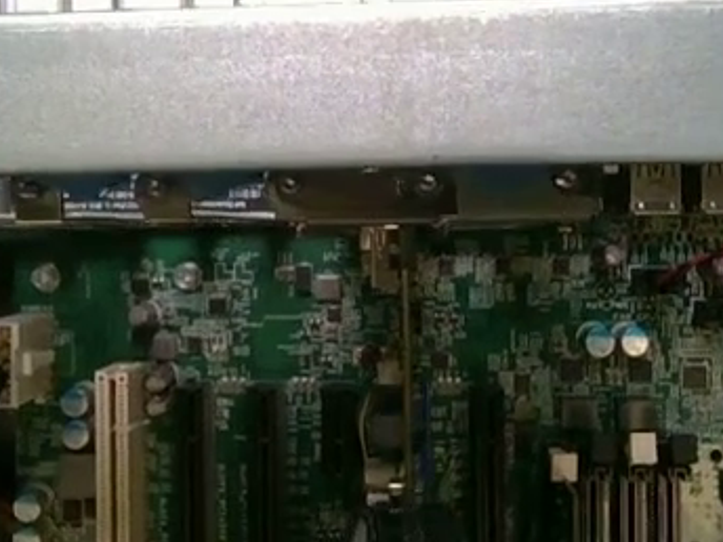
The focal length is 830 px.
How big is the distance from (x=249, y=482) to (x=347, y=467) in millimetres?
29

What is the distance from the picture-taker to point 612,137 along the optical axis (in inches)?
3.18

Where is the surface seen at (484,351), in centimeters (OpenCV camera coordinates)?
(3.4, 2.2, 23.4)

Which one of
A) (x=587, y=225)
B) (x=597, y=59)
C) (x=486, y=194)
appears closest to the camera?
(x=597, y=59)

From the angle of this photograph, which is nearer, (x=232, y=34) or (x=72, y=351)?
(x=232, y=34)

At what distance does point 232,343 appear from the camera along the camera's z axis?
238 millimetres

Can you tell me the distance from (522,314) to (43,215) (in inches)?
5.60

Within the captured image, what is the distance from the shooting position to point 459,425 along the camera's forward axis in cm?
23.5

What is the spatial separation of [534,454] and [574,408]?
0.018 metres

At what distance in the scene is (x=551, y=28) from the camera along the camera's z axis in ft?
0.263

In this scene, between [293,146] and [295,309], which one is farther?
[295,309]

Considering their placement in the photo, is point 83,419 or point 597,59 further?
point 83,419

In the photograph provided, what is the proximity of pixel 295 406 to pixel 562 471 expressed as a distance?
75 millimetres

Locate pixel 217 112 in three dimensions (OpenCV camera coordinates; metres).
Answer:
(-0.015, -0.016, 0.083)

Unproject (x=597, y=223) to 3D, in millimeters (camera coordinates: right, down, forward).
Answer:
(65, -13, 228)

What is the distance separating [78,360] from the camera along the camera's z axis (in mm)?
240

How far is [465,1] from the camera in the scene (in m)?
0.081

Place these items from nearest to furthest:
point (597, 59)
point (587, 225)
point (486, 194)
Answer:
1. point (597, 59)
2. point (486, 194)
3. point (587, 225)

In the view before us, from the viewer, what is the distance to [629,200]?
8.50 inches

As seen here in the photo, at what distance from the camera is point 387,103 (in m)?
0.082

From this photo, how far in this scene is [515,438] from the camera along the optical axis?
234 millimetres

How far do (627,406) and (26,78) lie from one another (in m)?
0.188
